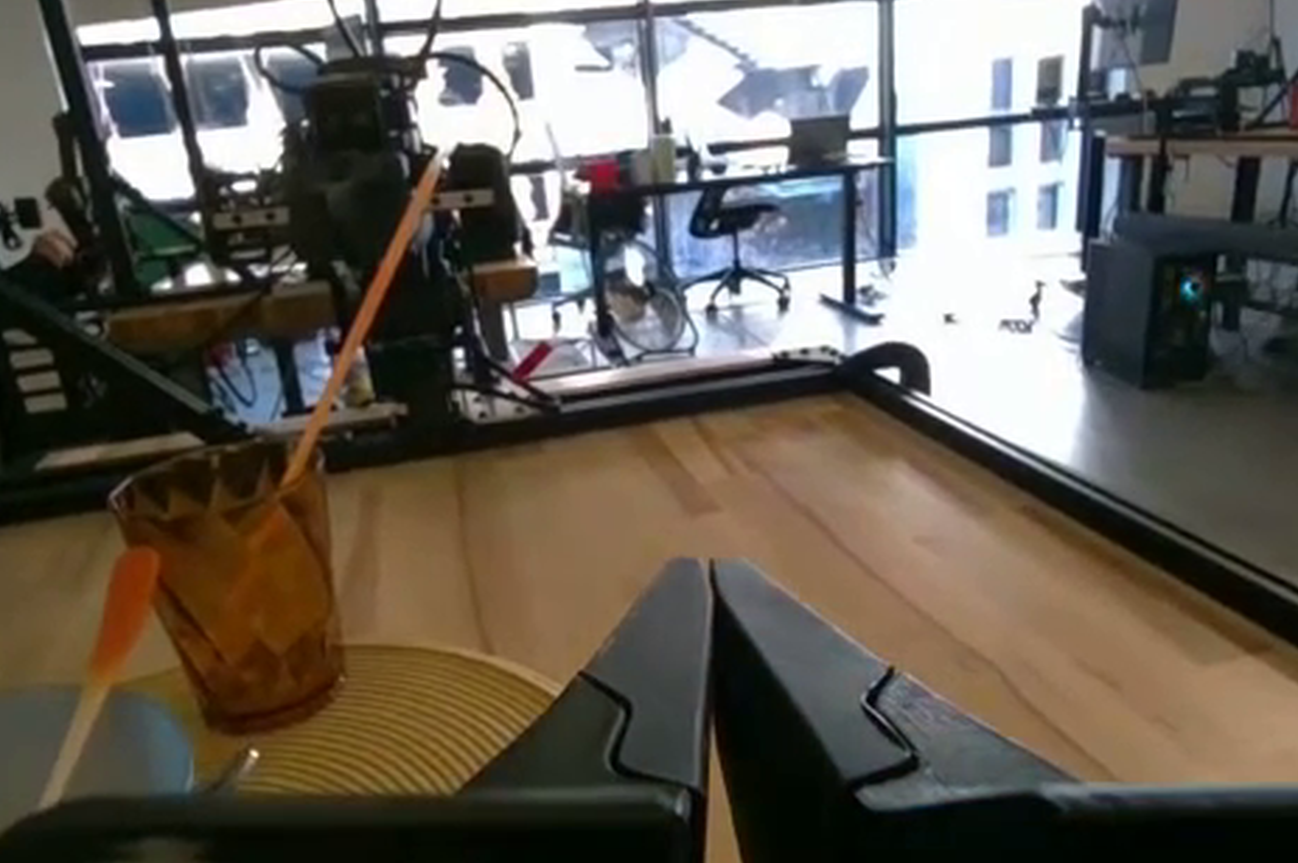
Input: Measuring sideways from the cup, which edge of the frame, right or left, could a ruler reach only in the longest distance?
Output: Right.
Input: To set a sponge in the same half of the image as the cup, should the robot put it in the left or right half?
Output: Left.
